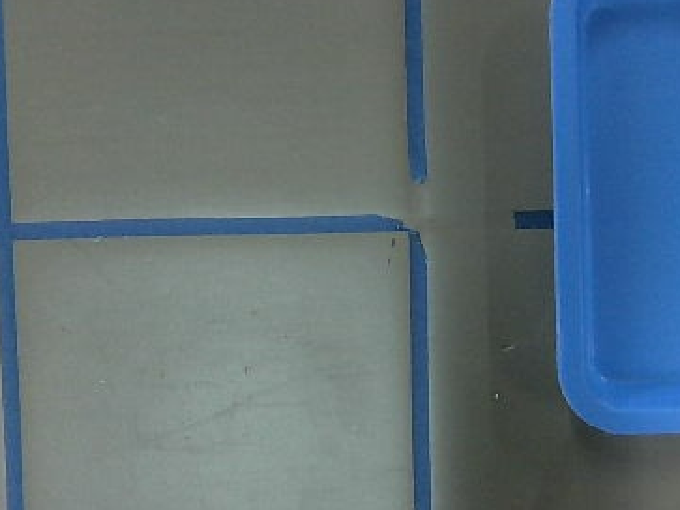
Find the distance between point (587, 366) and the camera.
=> 47 centimetres
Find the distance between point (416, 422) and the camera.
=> 51 centimetres
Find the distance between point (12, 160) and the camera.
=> 53 centimetres
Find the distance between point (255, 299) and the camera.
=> 51 centimetres
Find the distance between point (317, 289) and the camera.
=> 51 centimetres
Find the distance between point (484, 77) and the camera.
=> 49 centimetres
